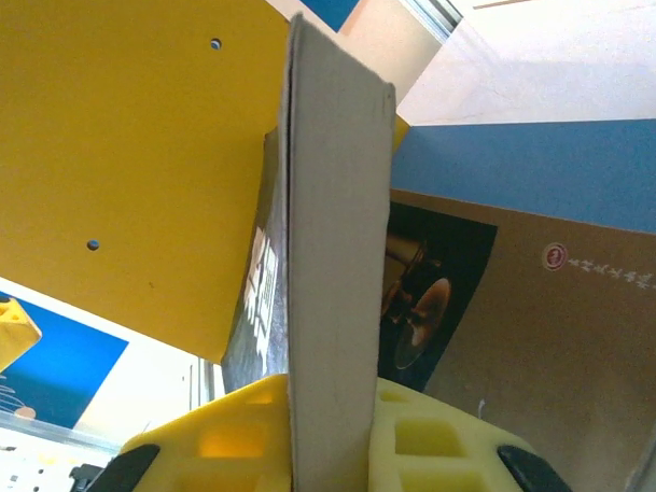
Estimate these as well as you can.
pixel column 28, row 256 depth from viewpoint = 21.6 cm.
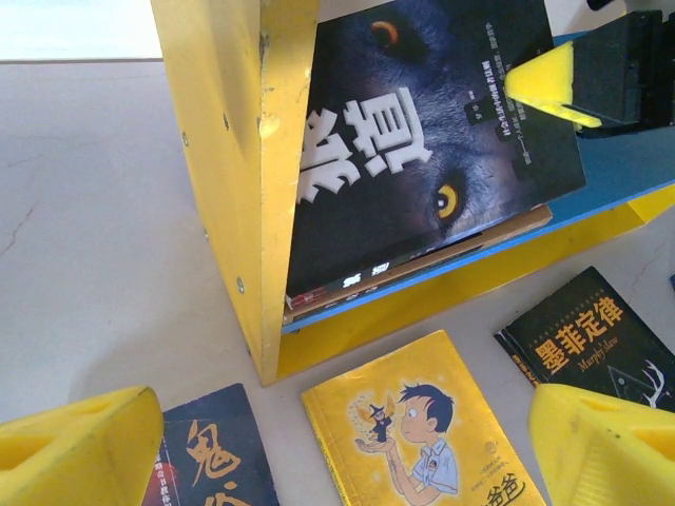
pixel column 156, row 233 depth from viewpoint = 41.4 cm.
